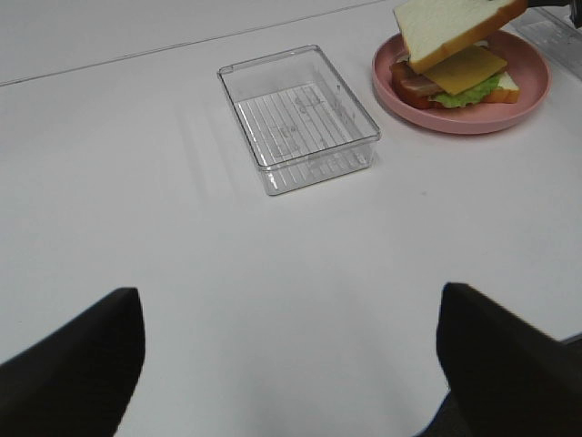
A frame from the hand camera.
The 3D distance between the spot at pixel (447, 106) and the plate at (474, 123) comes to 4 cm.
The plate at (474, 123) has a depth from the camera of 50 cm.
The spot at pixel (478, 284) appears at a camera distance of 39 cm.
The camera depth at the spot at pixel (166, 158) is 52 cm.
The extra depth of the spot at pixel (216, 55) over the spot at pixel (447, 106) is 14 cm.
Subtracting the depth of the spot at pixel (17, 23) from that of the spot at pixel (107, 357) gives -66 cm.
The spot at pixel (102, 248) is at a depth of 44 cm.
